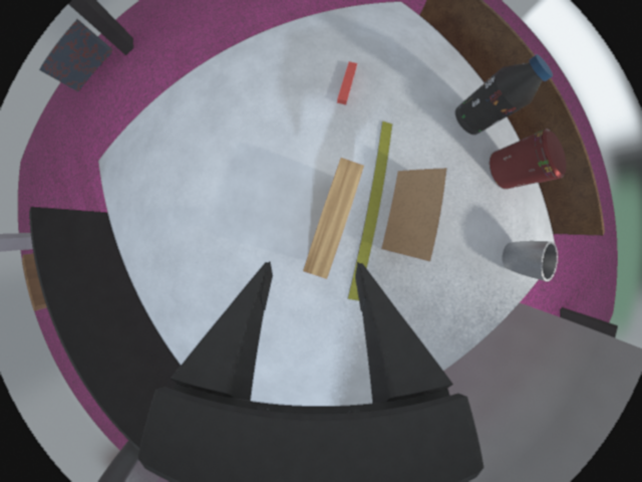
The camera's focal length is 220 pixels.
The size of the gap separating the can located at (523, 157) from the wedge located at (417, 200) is 13.4 cm.
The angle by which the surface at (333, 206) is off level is 0 deg.
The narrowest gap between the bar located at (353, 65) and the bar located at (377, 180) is 5.3 cm.
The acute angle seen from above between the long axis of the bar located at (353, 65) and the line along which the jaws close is 76 deg.
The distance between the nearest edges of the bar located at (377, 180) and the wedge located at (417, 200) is 1.3 cm.
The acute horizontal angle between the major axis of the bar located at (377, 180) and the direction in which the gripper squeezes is 79 deg.
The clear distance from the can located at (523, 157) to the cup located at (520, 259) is 8.3 cm.
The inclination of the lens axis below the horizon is 88 deg.
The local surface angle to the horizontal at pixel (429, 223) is 58 deg.
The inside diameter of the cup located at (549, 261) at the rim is 5.1 cm.
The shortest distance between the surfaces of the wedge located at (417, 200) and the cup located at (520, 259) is 17.4 cm.
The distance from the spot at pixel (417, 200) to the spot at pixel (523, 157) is 17.6 cm.
